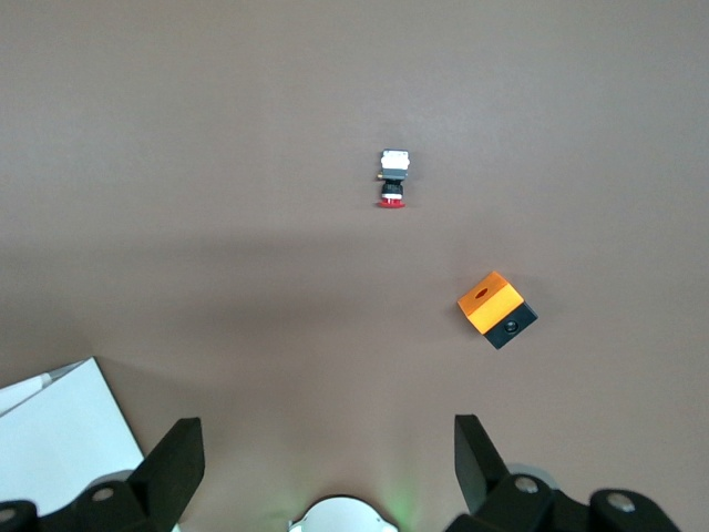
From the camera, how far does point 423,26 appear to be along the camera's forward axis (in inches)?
22.05

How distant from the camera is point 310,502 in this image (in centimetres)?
73.1

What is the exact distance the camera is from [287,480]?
72.4cm

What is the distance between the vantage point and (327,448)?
706 millimetres

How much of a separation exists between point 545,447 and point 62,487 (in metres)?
0.697

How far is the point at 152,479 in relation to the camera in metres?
0.114

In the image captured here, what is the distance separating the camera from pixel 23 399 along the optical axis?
0.578m

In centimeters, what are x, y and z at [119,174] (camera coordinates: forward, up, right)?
(62.2, 13.6, -34.8)

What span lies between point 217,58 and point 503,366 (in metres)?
0.609

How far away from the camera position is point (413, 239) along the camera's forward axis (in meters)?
0.624

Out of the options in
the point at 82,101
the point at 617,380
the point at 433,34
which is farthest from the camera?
the point at 617,380

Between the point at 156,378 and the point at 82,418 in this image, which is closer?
the point at 82,418

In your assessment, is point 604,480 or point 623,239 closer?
point 623,239

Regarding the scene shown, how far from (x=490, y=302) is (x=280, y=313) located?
0.307 m

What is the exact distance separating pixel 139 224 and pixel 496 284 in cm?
52.7

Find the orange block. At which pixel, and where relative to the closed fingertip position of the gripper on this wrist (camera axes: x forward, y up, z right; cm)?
(496,308), offset (40.2, 0.6, 19.5)

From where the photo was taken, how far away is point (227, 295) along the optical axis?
25.77 inches

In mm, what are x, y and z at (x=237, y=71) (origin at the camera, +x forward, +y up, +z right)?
(583, 269, -164)
